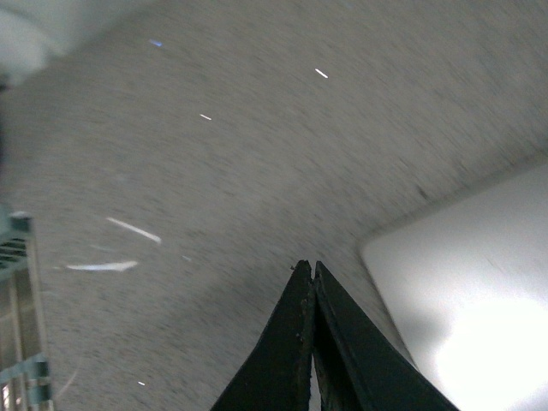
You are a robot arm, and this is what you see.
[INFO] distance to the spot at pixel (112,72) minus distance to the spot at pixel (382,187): 12cm
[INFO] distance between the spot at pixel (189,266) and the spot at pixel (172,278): 2cm
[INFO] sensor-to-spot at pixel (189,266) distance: 29cm
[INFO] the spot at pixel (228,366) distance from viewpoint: 26cm
